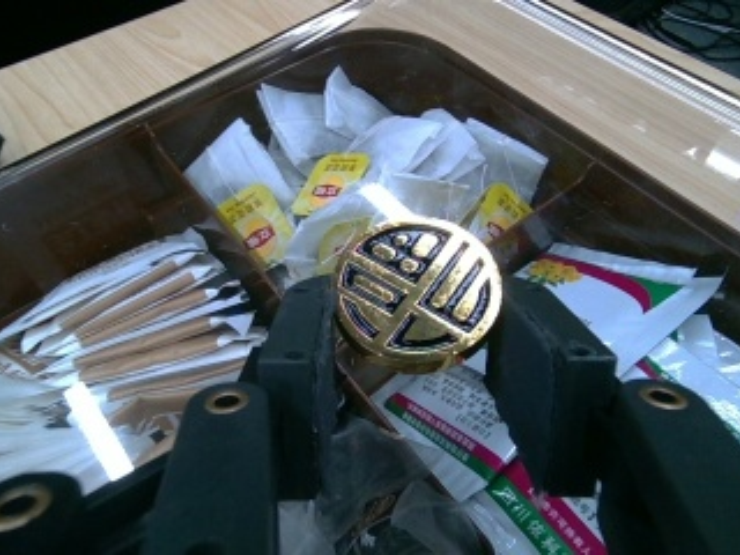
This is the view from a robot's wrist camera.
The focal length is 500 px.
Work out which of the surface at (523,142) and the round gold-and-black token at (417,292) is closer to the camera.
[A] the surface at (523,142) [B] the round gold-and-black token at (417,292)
[B]

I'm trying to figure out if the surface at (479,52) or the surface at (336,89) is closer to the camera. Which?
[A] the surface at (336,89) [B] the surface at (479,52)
[A]

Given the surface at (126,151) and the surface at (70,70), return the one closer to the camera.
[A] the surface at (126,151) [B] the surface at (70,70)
[A]

